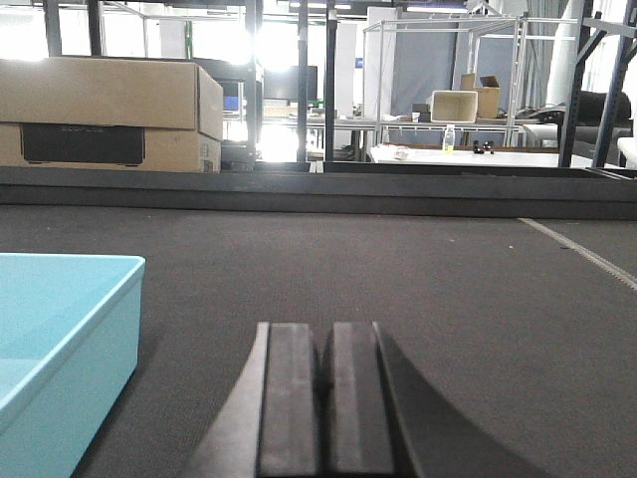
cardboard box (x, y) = (109, 114)
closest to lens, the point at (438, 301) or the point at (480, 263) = point at (438, 301)
